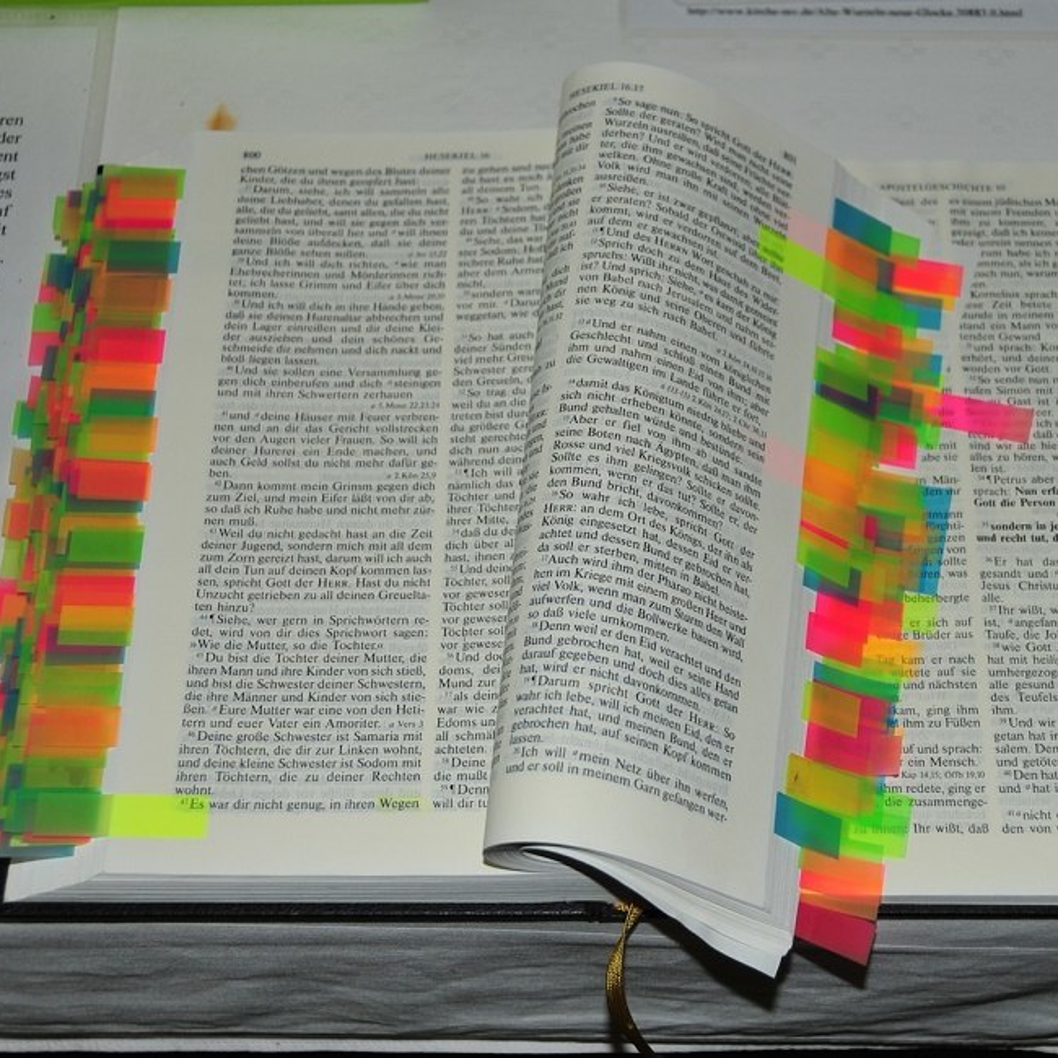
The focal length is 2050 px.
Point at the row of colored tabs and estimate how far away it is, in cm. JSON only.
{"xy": [863, 552], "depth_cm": 49.7}
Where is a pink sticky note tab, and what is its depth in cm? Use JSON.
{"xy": [855, 751], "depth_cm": 47.9}
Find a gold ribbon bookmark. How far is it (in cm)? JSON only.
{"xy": [619, 980], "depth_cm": 46.5}
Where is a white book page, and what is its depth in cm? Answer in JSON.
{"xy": [332, 503], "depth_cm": 50.0}
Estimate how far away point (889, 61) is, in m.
0.561
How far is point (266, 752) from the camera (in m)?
0.476
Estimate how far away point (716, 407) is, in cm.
48.8
